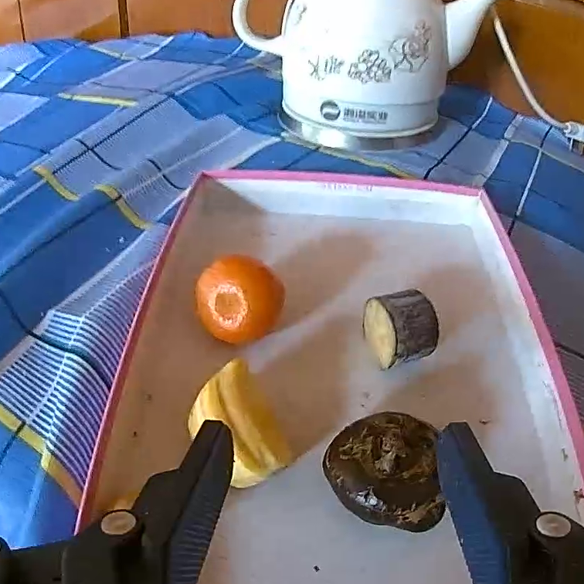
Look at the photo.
* **the orange tangerine near (239, 300) width across:** 4.1 centimeters.
* **the pink-rimmed white tray near (526, 303)-the dark brown fruit near (388, 471) closer to camera:** The dark brown fruit.
* **3D dist the orange tangerine near (239, 300) to the pink-rimmed white tray near (526, 303):** 14.1 centimeters.
* **the white kettle near (365, 39) depth value:** 32.7 centimeters.
